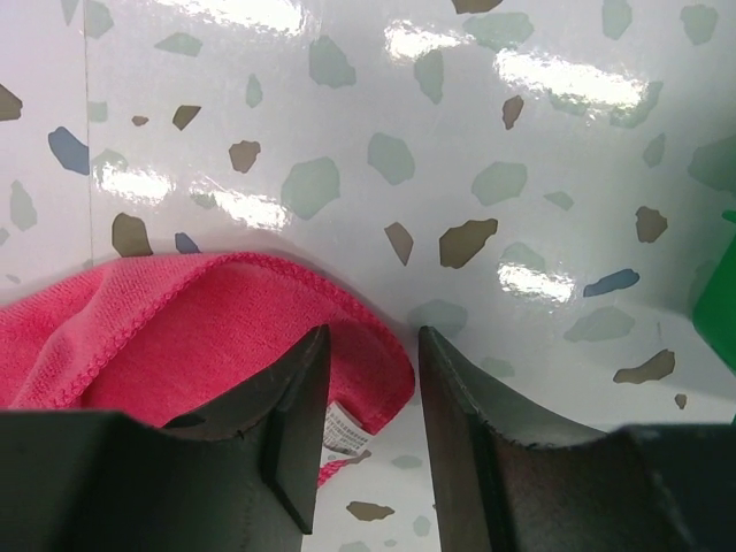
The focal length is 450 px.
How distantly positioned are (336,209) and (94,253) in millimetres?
88

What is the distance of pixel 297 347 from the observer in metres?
0.121

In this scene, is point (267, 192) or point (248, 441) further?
point (267, 192)

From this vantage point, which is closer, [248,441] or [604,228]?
[248,441]

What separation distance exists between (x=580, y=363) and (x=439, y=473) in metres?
0.073

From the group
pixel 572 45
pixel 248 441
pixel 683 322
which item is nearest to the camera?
pixel 248 441

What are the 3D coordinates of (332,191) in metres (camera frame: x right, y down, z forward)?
(-0.013, -0.028, 0.137)

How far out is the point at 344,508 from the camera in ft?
0.610

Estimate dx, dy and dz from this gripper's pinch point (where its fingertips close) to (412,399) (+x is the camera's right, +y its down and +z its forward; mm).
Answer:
(14, 24, 12)

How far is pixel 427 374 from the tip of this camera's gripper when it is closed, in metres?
0.031

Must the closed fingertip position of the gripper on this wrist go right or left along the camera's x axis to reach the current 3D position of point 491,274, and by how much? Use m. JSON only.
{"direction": "right", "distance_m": 0.037}

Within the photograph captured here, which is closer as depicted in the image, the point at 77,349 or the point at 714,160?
the point at 714,160

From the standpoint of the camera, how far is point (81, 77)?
0.438ft

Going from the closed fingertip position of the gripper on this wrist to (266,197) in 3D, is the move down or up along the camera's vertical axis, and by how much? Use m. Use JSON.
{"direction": "up", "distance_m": 0.045}

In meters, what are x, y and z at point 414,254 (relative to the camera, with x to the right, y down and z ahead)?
(0.012, -0.009, 0.141)

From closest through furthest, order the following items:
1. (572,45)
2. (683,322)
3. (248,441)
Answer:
(248,441), (572,45), (683,322)

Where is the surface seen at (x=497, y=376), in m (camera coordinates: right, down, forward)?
(0.041, 0.032, 0.154)

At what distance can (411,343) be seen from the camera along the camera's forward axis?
15.3cm

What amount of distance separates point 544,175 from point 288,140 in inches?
2.94

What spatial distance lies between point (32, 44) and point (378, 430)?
6.35 inches

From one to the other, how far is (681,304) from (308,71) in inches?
5.10

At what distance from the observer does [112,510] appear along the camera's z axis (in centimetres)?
3.4

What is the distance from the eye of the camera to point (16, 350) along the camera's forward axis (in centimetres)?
16.0

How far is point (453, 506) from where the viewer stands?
0.082 meters

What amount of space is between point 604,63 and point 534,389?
0.330 feet

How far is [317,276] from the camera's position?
0.477 ft

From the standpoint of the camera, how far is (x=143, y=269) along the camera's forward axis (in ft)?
0.472
